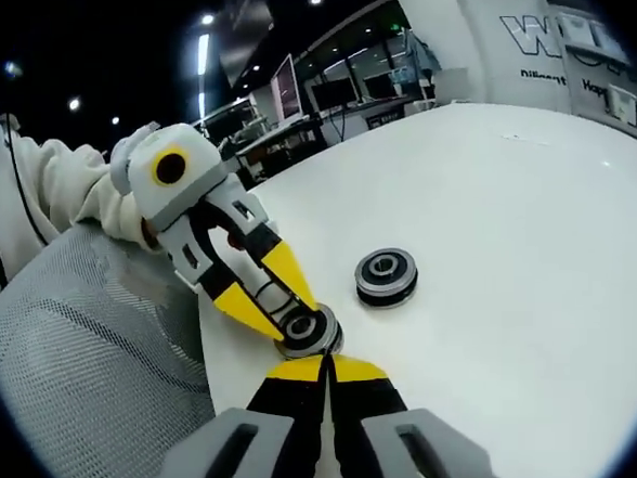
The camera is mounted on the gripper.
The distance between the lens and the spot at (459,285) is 13.1 cm.
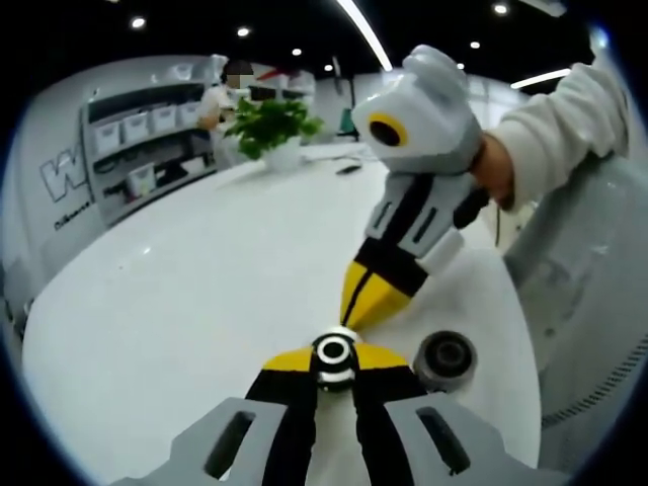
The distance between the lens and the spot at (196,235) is 34.0 cm.
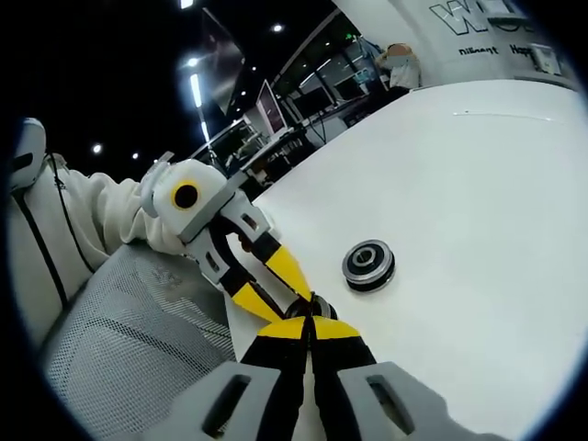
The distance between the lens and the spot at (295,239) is 27.7 cm.
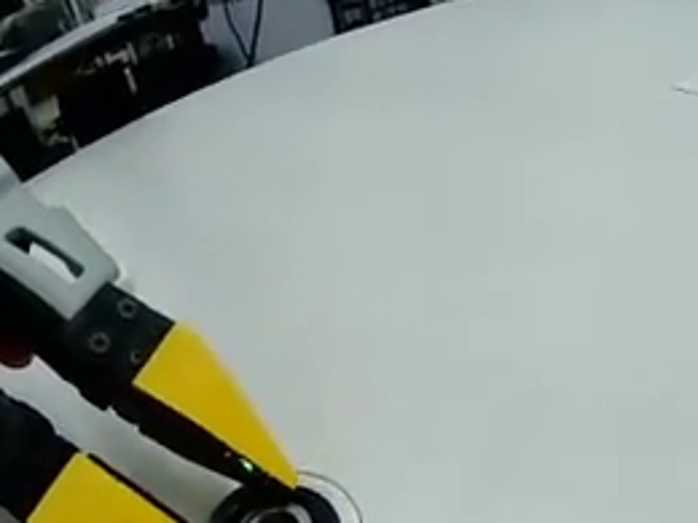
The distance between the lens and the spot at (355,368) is 19.3 cm.
